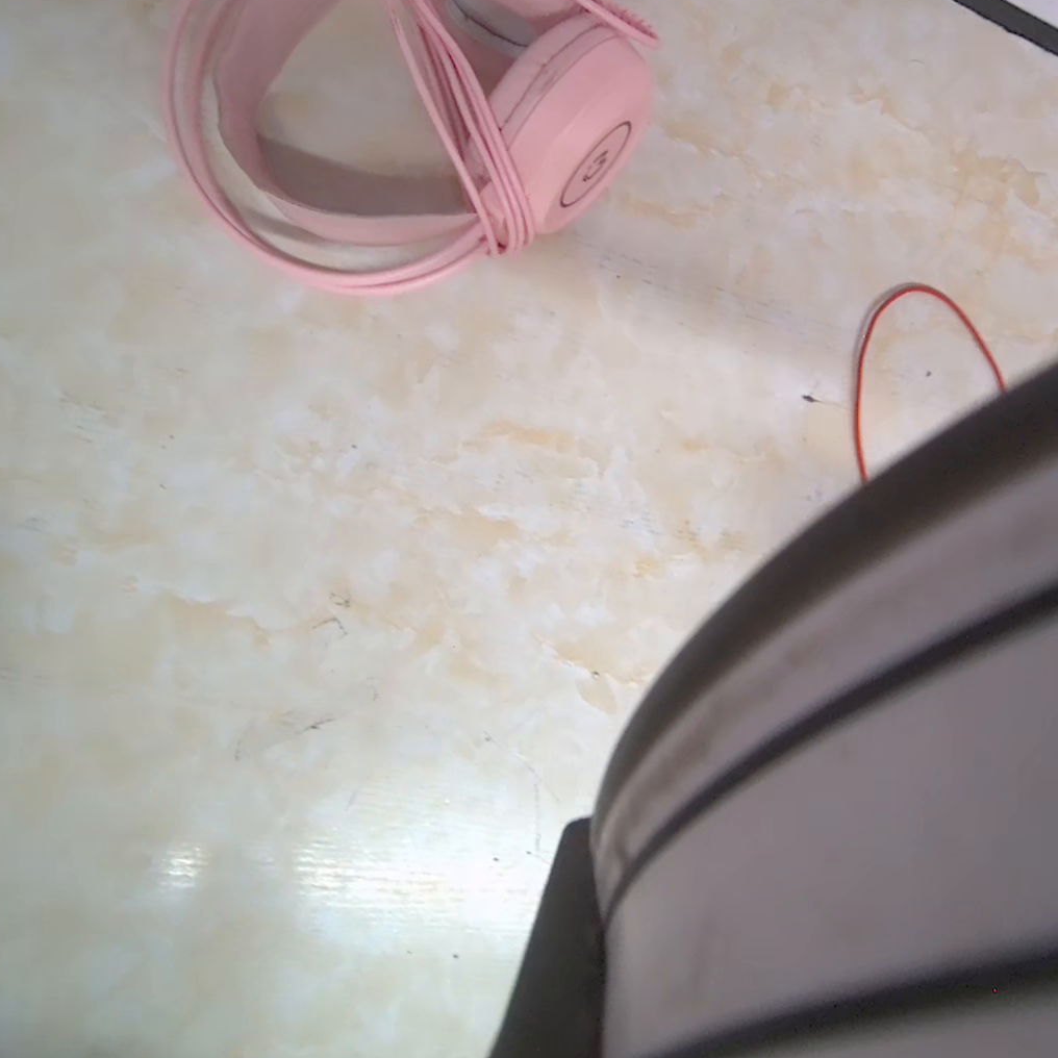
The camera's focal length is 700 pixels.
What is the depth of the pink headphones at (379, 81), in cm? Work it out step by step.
True size ≈ 24.1 cm
Endpoints: (166, 81), (649, 81)
Size in the image = 649 - 166 = 483 px
Distance from the camera = focal length × true size / size in the image = 700 × 24.1 / 483 = 34.9 cm
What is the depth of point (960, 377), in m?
0.480
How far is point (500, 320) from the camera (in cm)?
39.2
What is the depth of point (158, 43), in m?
0.350
